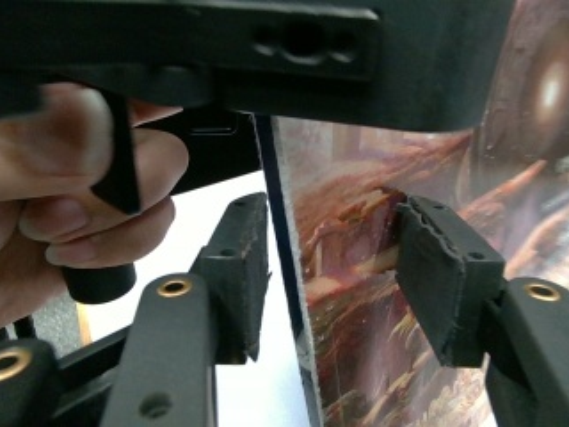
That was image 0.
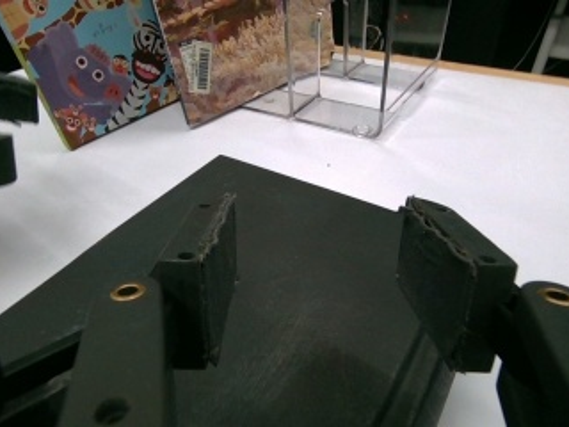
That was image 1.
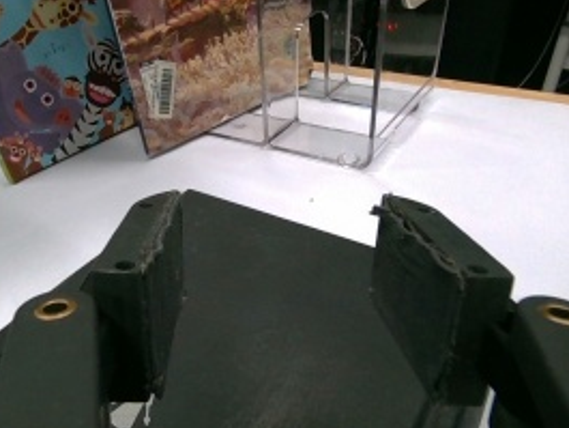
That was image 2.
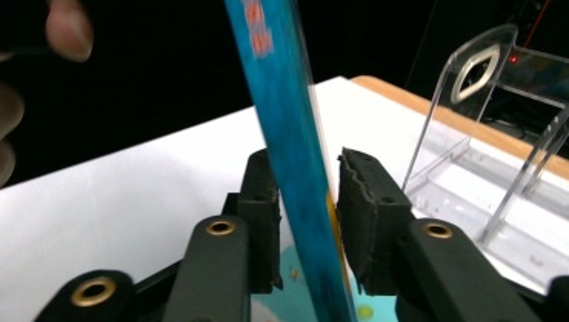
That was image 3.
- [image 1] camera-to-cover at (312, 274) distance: 6 in
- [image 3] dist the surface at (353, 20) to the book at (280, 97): 48 in
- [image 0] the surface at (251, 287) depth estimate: 3 in
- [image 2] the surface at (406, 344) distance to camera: 4 in
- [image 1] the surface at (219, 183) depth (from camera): 8 in
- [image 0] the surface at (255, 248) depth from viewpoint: 3 in
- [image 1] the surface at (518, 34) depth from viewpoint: 59 in
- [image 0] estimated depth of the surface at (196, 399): 2 in
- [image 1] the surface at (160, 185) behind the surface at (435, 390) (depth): 6 in
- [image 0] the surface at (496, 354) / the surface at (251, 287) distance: 2 in
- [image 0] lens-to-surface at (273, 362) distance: 10 in
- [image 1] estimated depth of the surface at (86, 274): 6 in
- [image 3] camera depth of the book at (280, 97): 3 in
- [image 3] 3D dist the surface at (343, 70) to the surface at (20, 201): 45 in
